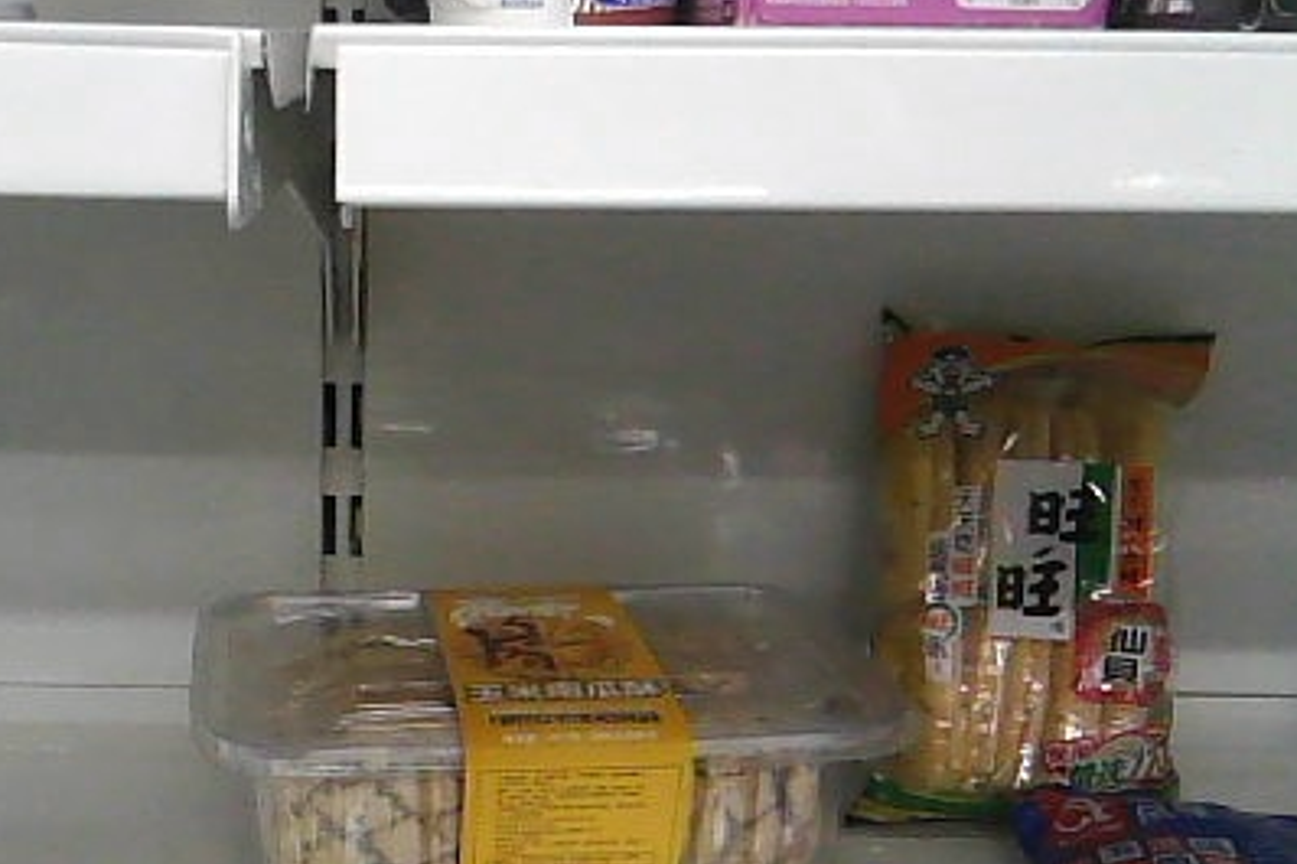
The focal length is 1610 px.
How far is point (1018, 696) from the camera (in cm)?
63.6
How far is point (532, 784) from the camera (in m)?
0.503
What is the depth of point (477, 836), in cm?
51.1
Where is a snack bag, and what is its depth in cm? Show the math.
Position in the image: (1024, 634)
Endpoints: (1023, 788), (1047, 339)
Apparent span = sqrt((1047 - 1023)^2 + (788 - 339)^2) = 450 px
Real span: about 17.9 cm
Depth = focal length * real span / apparent span = 1610 * 17.9 / 450 = 64.0 cm
